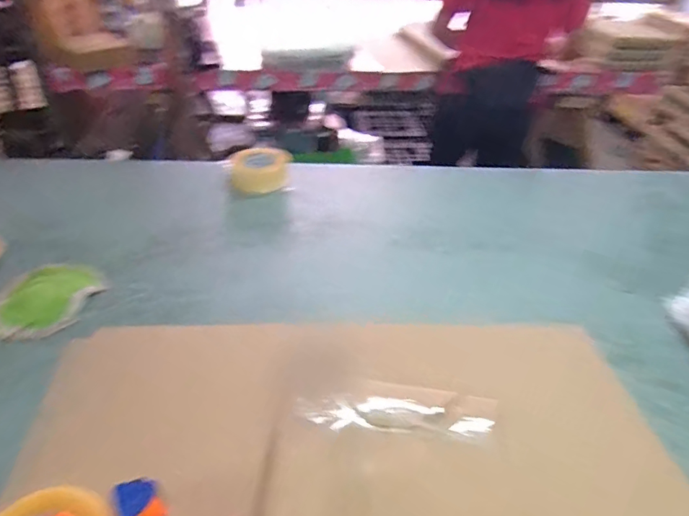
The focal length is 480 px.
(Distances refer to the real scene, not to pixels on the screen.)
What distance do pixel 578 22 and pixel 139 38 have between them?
1.752 meters

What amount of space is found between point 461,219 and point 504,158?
119.0cm

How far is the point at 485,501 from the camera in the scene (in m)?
0.545

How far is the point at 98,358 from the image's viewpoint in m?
0.687

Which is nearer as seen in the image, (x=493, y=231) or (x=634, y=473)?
(x=634, y=473)

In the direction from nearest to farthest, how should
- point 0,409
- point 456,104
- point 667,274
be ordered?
point 0,409
point 667,274
point 456,104

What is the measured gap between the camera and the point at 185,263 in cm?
87.2

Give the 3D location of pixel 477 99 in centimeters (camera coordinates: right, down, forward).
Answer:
(52.6, -63.0, 195.9)

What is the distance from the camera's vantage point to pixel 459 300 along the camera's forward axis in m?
0.907

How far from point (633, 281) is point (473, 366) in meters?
0.517

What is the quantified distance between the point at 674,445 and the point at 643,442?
0.154 m

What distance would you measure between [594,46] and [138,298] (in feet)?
6.227

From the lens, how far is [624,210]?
113.3 centimetres

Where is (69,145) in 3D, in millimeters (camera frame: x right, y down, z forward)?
(-1223, -503, 2050)

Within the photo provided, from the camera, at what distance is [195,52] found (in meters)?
1.989

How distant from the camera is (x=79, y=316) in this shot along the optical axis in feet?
2.398

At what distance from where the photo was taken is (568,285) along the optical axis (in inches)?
37.68

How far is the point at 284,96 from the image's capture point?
2.419 m

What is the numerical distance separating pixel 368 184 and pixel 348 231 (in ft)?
0.529

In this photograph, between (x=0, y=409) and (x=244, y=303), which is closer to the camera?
(x=0, y=409)

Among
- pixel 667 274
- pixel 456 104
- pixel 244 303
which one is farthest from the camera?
pixel 456 104

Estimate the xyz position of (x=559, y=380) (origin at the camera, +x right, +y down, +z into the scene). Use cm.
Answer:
(25.7, 14.7, 60.0)

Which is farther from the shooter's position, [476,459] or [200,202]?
[200,202]
